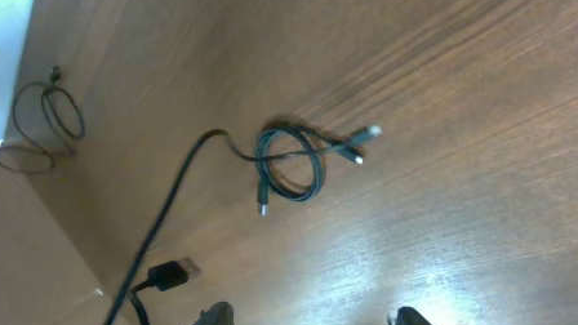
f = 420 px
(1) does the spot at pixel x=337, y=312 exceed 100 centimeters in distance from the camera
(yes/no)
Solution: No.
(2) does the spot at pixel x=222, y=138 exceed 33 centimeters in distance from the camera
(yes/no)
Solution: Yes.
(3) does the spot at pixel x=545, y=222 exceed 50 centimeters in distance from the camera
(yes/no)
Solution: No.
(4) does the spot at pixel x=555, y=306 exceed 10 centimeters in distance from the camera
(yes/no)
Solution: Yes.
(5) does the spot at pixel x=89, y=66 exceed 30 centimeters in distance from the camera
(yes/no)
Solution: Yes.
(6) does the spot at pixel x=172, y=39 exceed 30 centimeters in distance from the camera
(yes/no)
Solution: Yes.
